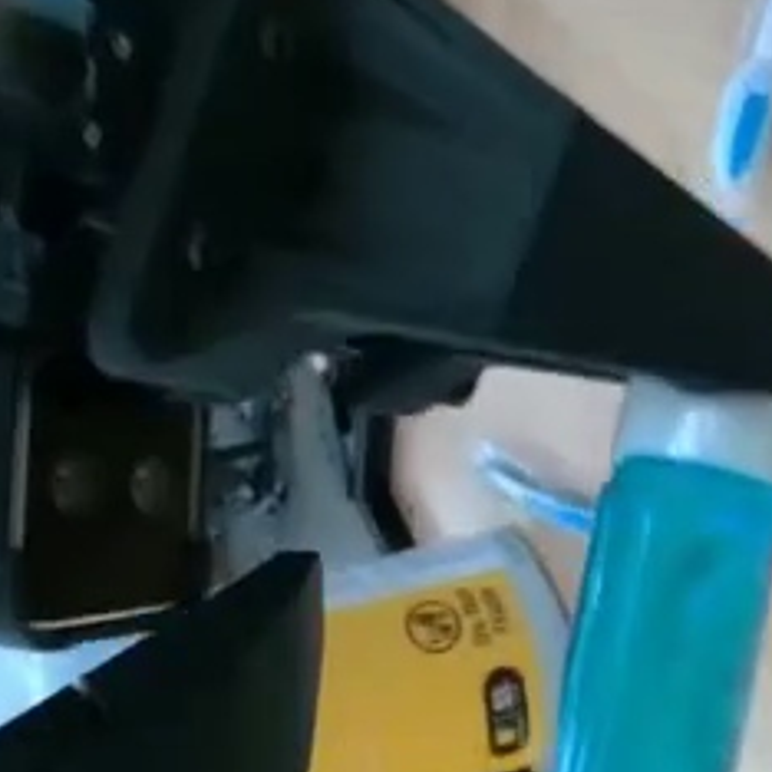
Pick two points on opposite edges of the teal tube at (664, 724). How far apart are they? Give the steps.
True size ~ 1.9 cm
Edge pixels: (563, 702), (737, 740)
Size in the image = sqrt((737 - 563)**2 + (740 - 702)**2) = 178 px
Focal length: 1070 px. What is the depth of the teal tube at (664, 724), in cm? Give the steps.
Distance = focal length * true size / size in the image = 1070 * 1.9 / 178 = 11.4 cm
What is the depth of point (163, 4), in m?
0.121
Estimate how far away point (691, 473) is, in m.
0.119
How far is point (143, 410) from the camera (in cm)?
17.4
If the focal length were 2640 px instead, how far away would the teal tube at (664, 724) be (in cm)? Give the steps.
Distance = focal length * true size / size in the image = 2640 * 1.9 / 178 = 28.2 cm
